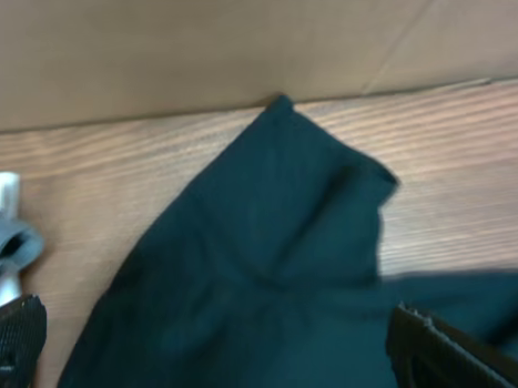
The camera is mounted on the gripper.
1. Tell me which way, left or right, the TCP should go for the black cloth at (247, 300).
Right, as far as I can tell.
2. The black cloth at (247, 300): still ahead of the fingertips after they advance 25 cm in the direction they face? Write 1 for yes and 0 for no.
0
